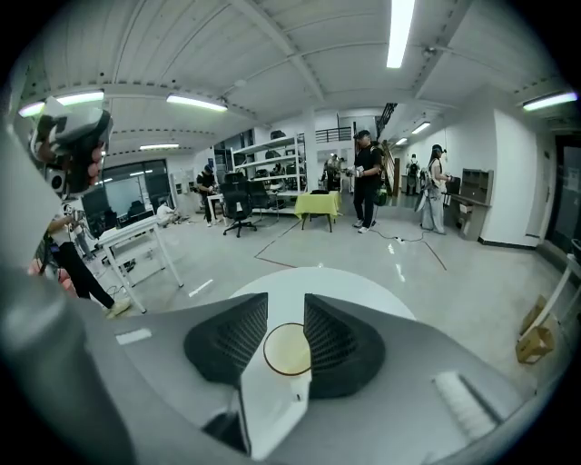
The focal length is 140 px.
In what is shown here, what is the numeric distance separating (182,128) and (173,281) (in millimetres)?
4388

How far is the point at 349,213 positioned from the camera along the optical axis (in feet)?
11.16

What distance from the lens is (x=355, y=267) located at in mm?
1470

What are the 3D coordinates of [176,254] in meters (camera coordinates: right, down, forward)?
(-2.036, 0.467, 2.060)

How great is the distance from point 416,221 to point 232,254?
3.91 metres

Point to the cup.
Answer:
(289, 351)

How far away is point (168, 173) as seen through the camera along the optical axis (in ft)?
15.02

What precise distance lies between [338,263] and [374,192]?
4.740 ft

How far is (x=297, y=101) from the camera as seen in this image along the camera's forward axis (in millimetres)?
2735

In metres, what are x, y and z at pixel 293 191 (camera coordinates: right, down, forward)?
(0.129, -1.064, 3.772)

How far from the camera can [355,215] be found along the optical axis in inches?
127.52

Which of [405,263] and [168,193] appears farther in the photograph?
[168,193]

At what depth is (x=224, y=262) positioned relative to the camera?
1.81m

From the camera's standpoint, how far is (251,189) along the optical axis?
8.942ft

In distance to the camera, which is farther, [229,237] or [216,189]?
[216,189]

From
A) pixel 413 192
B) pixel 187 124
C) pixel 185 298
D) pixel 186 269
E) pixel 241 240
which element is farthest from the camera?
pixel 413 192

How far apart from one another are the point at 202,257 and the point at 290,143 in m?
3.25

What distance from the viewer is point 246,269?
1624 millimetres
